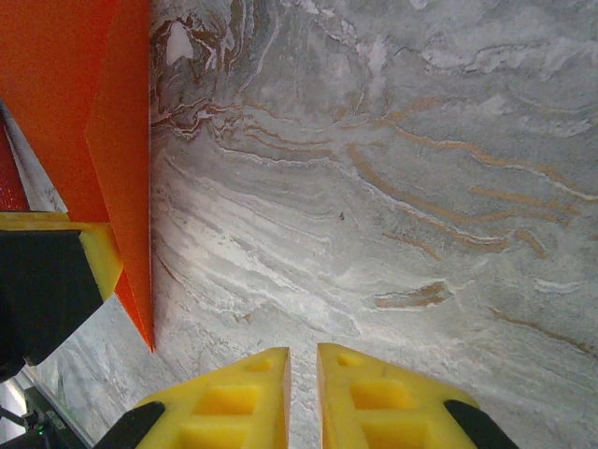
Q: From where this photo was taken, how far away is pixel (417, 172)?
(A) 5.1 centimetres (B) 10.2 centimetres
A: (B) 10.2 centimetres
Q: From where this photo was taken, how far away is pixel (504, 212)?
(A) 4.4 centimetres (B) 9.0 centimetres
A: (B) 9.0 centimetres
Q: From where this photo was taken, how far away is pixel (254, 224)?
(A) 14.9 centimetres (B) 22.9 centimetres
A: (A) 14.9 centimetres
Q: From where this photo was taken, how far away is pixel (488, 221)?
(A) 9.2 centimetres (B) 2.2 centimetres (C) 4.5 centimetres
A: (A) 9.2 centimetres
